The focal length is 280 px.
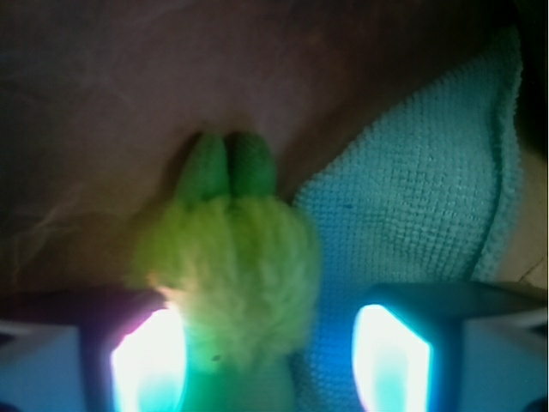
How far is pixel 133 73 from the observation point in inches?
3.17

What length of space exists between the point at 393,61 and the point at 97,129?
9.1cm

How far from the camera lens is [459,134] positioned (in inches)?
2.93

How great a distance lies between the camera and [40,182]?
0.083 m

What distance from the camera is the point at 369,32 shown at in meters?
0.080

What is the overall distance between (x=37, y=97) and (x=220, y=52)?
5.7cm

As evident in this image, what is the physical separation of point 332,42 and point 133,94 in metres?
0.061

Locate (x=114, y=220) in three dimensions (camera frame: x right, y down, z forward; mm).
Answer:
(-45, 3, 87)

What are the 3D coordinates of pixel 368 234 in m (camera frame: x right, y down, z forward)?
(0.030, 0.007, 0.079)

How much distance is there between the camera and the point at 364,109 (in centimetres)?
8.4

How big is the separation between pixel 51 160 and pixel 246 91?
0.208 feet

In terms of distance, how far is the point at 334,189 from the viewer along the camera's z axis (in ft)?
0.261

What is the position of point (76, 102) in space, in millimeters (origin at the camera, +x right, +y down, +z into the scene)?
(-55, -32, 81)

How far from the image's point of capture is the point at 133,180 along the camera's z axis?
86mm

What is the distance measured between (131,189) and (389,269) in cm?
7.9

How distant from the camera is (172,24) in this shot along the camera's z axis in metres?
0.078

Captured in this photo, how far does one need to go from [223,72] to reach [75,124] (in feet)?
0.154
